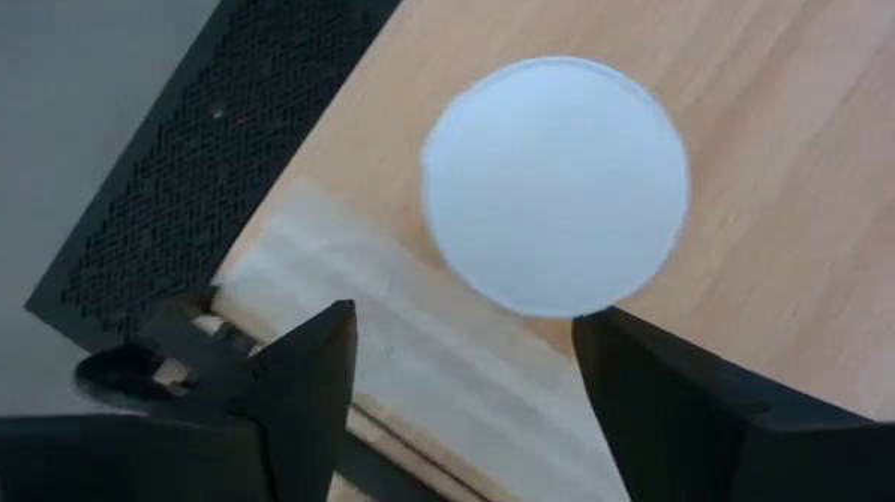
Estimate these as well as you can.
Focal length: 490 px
What's the straight-line gap from fingertip to the white cap @ (553, 186)? Tell me briefly. The gap between the jaw tips and the white cap @ (553, 186) is about 0.042 m.
